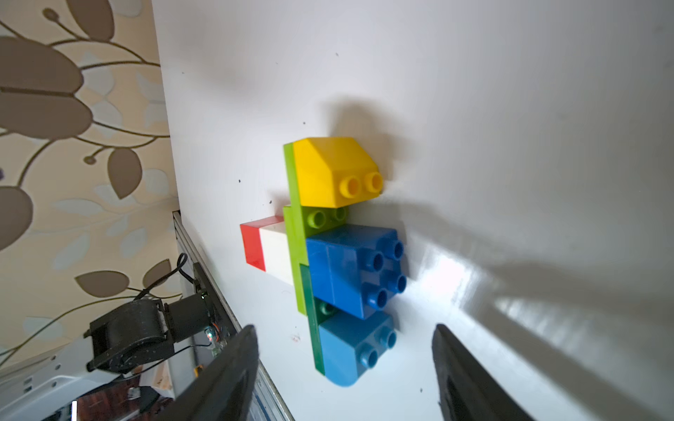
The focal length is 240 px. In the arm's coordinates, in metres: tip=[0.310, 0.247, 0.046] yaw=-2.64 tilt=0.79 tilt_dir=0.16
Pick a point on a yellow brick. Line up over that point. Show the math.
Yellow brick: pixel (340, 180)
Spot straight below the gripper: (399, 303)
Error right in the image ≈ -0.014 m
Error up in the image ≈ 0.059 m
Image right, in the arm's axes = (cos(yaw), sin(yaw)) = (cos(-2.64), sin(-2.64)) = (-0.877, -0.481)
Image up, in the arm's axes = (-sin(yaw), cos(yaw)) = (0.481, -0.877)
Move = error right · image right + error up · image up = -0.014 · (-0.877, -0.481) + 0.059 · (0.481, -0.877) = (0.041, -0.045) m
New position = tip + move = (0.310, 0.247) + (0.041, -0.045) = (0.351, 0.202) m
Distance to move = √(0.041² + (-0.045)²) = 0.061 m
Lined up to begin with (within 0.02 m)? 0.061 ≥ 0.02, so no
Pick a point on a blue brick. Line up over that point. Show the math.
Blue brick: pixel (354, 253)
Spot straight below the gripper: (399, 303)
Error right in the image ≈ -0.006 m
Error up in the image ≈ 0.032 m
Image right, in the arm's axes = (cos(yaw), sin(yaw)) = (cos(-2.64), sin(-2.64)) = (-0.877, -0.481)
Image up, in the arm's axes = (-sin(yaw), cos(yaw)) = (0.481, -0.877)
Move = error right · image right + error up · image up = -0.006 · (-0.877, -0.481) + 0.032 · (0.481, -0.877) = (0.021, -0.025) m
New position = tip + move = (0.310, 0.247) + (0.021, -0.025) = (0.331, 0.222) m
Distance to move = √(0.021² + (-0.025)²) = 0.033 m
Lined up to begin with (within 0.02 m)? 0.033 ≥ 0.02, so no
